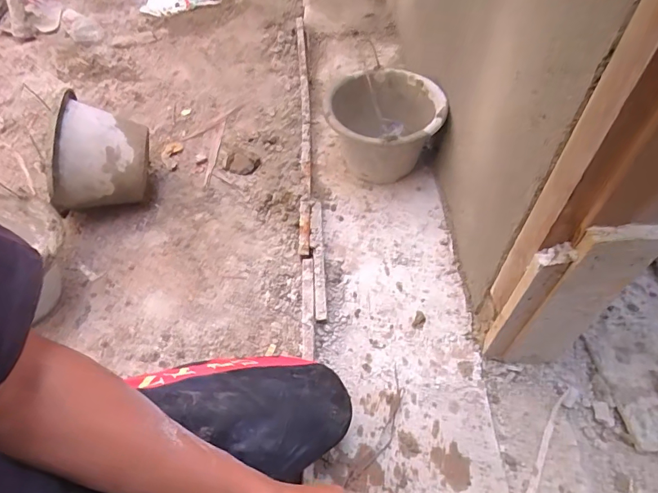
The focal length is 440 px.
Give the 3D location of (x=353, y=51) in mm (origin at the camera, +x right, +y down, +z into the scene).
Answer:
(72, -574, 1289)

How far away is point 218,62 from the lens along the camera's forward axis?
1.371m

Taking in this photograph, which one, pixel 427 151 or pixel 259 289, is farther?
pixel 427 151

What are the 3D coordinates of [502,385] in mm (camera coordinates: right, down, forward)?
(292, 233, 737)

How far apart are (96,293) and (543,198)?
794mm

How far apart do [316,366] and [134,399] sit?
0.896ft

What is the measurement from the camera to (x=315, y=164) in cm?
103.3

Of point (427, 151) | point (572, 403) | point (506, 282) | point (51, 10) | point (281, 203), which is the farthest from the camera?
point (51, 10)

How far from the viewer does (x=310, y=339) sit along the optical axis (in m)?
0.756

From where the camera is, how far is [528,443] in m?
0.687

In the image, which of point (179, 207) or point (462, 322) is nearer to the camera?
point (462, 322)

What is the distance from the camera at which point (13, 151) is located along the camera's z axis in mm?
1100

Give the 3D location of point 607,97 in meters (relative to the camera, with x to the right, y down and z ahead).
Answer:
(0.262, -0.140, 0.413)

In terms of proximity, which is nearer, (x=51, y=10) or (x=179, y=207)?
(x=179, y=207)

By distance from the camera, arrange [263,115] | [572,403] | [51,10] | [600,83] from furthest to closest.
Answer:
[51,10]
[263,115]
[572,403]
[600,83]

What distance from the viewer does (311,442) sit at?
54.2 cm

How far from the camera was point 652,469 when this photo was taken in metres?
0.706

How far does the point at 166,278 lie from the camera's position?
0.875 meters

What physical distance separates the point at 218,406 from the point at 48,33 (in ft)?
4.915

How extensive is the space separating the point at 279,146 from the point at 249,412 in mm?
772

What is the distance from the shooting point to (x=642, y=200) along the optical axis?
47.9cm

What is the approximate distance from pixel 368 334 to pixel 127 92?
1.046m

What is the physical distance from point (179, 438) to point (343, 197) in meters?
0.659
